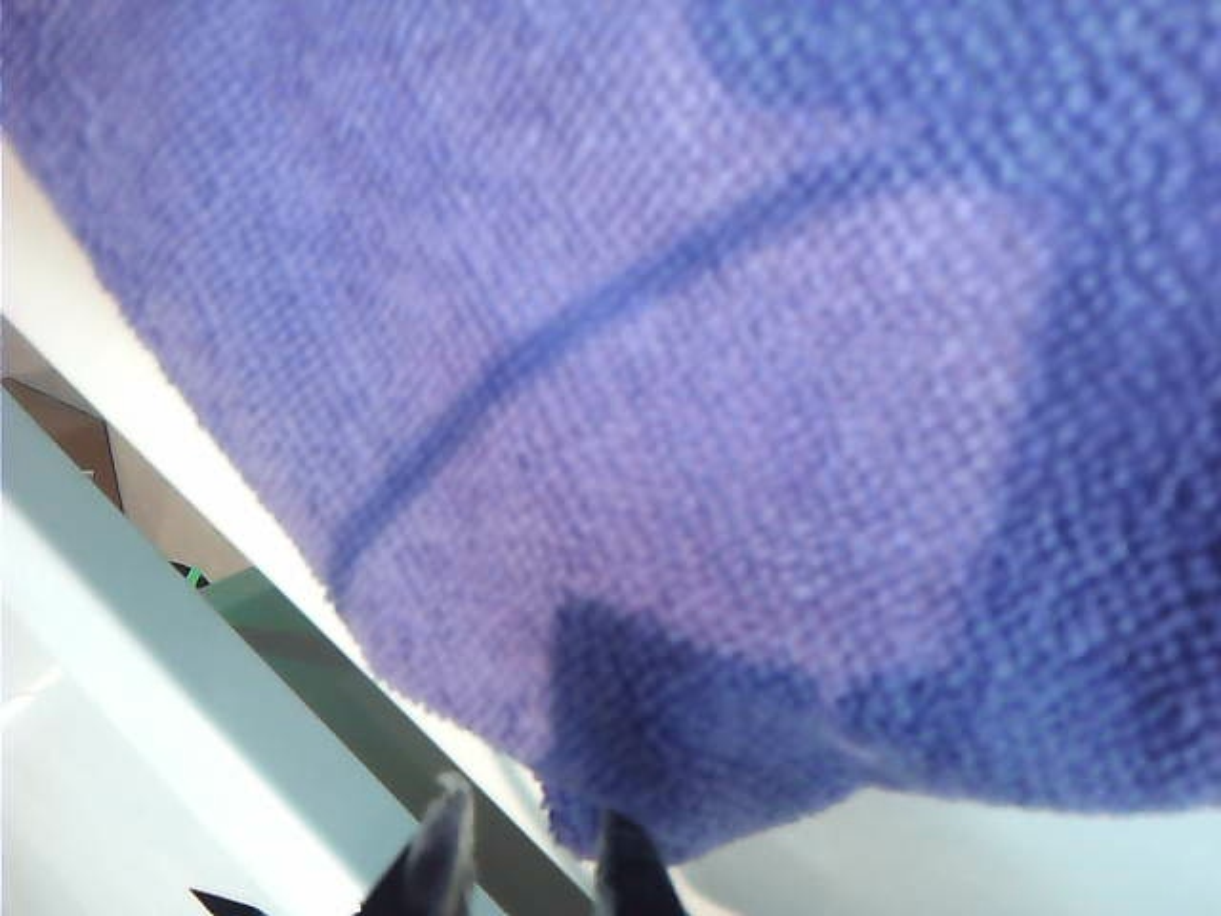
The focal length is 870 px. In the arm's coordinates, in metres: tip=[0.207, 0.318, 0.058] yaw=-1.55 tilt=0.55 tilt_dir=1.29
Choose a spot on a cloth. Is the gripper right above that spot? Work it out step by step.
Cloth: pixel (714, 380)
Spot straight below the gripper: (578, 752)
Offset right in the image: about 0.013 m
Offset up in the image: about 0.047 m
Image right, in the arm's axes = (cos(yaw), sin(yaw)) = (cos(-1.55), sin(-1.55)) = (0.021, -1.000)
Image up, in the arm's axes = (-sin(yaw), cos(yaw)) = (1.000, 0.021)
Move = offset right * image right + offset up * image up = 0.013 * (0.021, -1.000) + 0.047 * (1.000, 0.021) = (0.047, -0.012) m
Goal = tip + move = (0.207, 0.318) + (0.047, -0.012) = (0.254, 0.306) m
Distance to move = sqrt(0.047^2 + (-0.012)^2) = 0.049 m
Lined up (within 0.02 m)? 0.049 >= 0.02, so no
